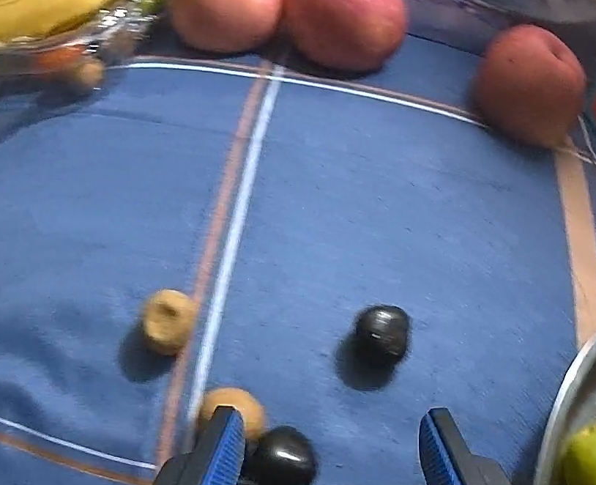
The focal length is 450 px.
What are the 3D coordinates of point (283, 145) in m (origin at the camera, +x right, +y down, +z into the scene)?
(-0.008, -0.054, 0.246)

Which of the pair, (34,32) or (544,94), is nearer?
(34,32)

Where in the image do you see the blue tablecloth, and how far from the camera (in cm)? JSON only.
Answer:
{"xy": [41, 221], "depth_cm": 20.9}

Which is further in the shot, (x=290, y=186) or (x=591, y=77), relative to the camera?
(x=591, y=77)

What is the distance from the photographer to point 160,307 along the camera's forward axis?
175mm

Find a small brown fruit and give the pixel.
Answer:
(250, 412)

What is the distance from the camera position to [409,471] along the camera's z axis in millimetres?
172

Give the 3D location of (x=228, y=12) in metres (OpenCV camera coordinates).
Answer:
(-0.043, -0.141, 0.248)

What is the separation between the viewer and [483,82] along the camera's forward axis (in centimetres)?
26.5

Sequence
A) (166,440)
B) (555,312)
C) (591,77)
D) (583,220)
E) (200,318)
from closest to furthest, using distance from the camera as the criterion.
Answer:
(166,440), (200,318), (555,312), (583,220), (591,77)

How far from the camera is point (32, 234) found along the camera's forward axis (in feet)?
0.673

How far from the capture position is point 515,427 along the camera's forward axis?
18.5 cm

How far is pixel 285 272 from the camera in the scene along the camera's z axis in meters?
0.210

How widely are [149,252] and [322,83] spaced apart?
0.496 feet

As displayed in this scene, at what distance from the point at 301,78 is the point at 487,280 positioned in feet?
0.545

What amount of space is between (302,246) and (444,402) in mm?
100

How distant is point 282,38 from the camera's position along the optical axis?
0.954ft

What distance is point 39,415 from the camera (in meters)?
0.164

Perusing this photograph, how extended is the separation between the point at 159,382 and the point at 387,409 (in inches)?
3.95
